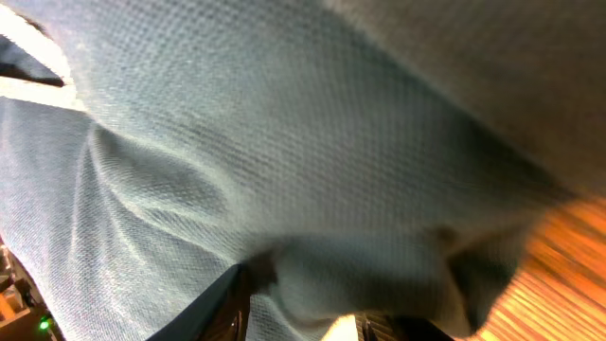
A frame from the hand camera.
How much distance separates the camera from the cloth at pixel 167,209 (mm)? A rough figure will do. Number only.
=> 101
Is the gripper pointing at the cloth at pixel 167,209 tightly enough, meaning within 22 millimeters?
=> no
